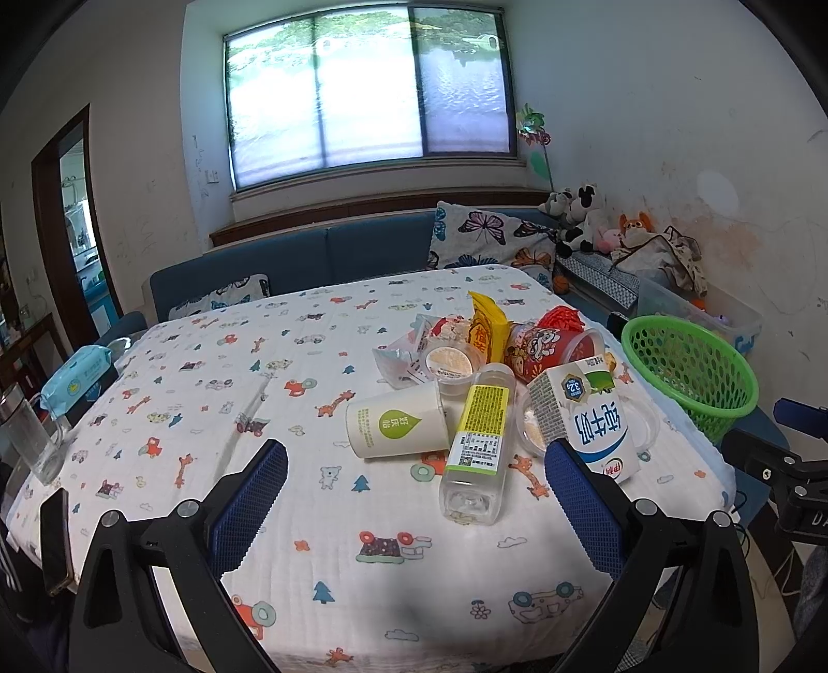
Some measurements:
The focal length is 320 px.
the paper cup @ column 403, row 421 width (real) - 5 cm
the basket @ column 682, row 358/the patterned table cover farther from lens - The basket
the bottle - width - 4 cm
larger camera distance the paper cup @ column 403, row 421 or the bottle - The paper cup
